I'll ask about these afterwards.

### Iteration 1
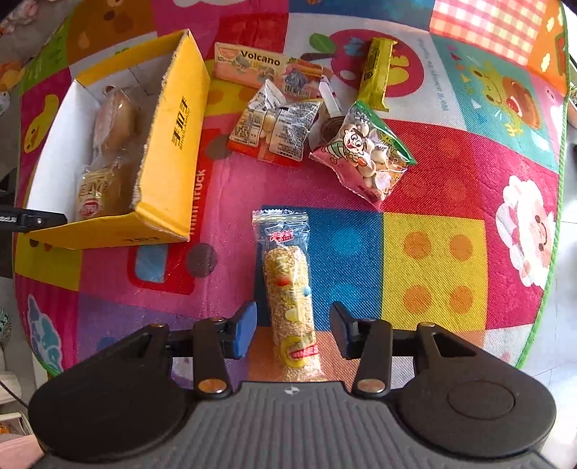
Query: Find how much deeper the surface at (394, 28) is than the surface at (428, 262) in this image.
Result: 0.061 m
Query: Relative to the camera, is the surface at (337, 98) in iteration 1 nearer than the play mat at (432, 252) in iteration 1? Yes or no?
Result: no
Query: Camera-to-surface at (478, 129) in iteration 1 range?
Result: 0.222 m

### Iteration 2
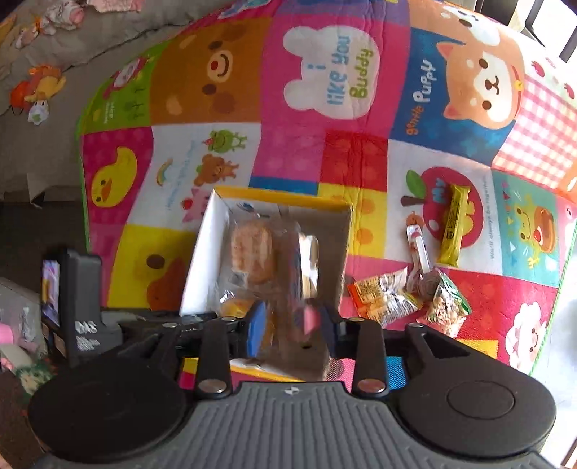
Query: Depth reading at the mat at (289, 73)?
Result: 0.318 m

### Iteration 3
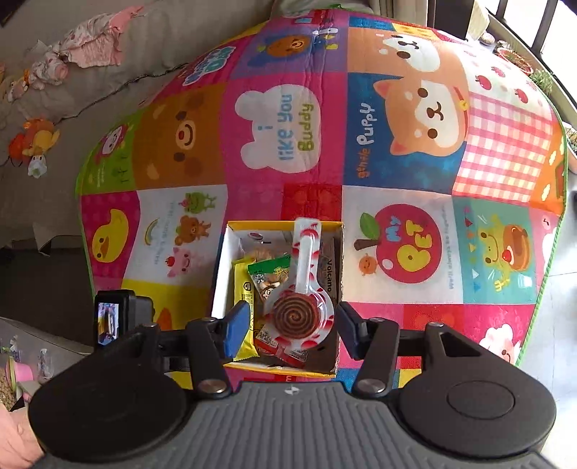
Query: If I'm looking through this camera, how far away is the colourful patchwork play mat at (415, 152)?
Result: 0.376 m
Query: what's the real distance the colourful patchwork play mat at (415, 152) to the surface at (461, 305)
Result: 0.249 m
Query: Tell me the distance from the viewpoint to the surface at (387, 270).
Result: 0.388 m
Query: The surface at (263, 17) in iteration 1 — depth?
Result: 0.273 m
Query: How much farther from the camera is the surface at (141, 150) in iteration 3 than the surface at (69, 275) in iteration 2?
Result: 0.296 m
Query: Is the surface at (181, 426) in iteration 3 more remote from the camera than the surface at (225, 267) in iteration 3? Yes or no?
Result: no
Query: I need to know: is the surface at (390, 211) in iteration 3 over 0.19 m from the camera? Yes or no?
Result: yes
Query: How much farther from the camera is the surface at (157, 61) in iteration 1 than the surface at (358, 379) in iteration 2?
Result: 0.141 m
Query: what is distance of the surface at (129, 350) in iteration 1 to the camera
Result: 0.069 m
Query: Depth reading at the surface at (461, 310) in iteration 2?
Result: 0.294 m
